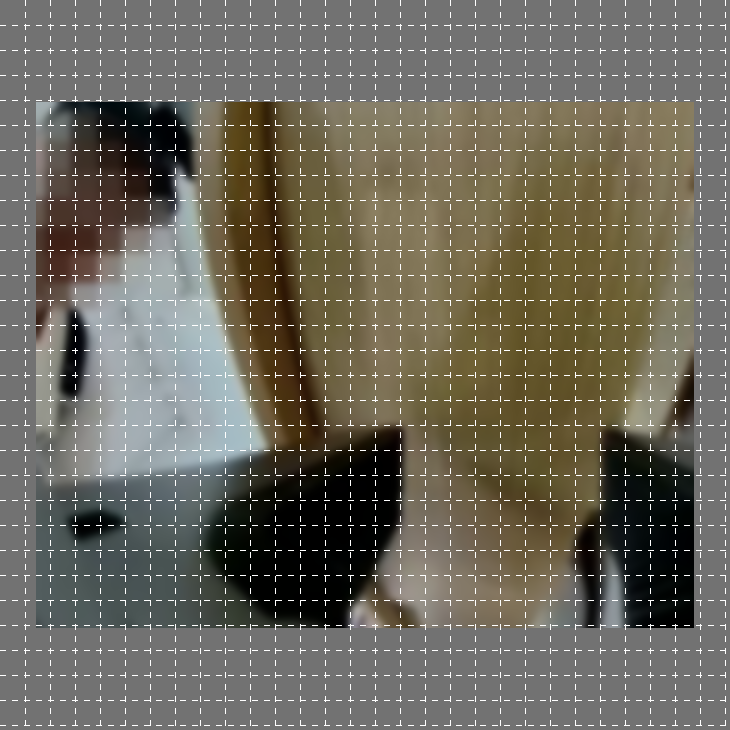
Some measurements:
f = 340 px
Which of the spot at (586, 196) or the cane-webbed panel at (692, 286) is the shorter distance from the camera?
the spot at (586, 196)

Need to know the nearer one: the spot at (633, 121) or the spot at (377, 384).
the spot at (633, 121)

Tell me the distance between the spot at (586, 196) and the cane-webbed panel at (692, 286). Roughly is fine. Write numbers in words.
fifty-nine centimetres

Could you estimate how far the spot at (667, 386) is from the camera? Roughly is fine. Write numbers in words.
fifty-three centimetres

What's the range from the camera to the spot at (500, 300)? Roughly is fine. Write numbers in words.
ten centimetres

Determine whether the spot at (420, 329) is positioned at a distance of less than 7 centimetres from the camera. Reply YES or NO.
NO

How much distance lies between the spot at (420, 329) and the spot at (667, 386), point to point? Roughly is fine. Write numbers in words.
seventy-three centimetres

